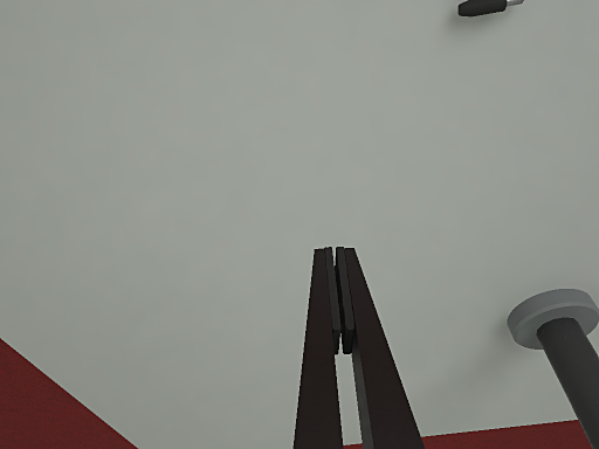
> How far is the plug near (484, 6) from where the picture was taken?
24.8 cm
> What is the true 3D distance from the plug near (484, 6) to the point at (179, 430)?
67.8 cm
> Based on this photo, what's the distance between the point at (596, 19) and the point at (42, 64)?
34.9 cm
> In this picture, how far from the camera is the point at (179, 430)?
66.3 cm
